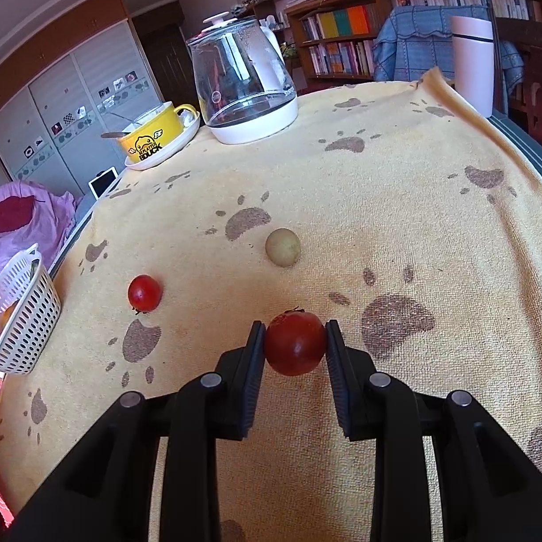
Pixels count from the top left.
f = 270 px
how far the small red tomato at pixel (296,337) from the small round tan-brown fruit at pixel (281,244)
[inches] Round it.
3 inches.
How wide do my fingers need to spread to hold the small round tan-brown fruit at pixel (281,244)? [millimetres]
25 millimetres.
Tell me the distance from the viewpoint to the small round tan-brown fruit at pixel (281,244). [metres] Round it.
0.19 metres.
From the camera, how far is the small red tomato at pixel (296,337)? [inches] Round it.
4 inches.
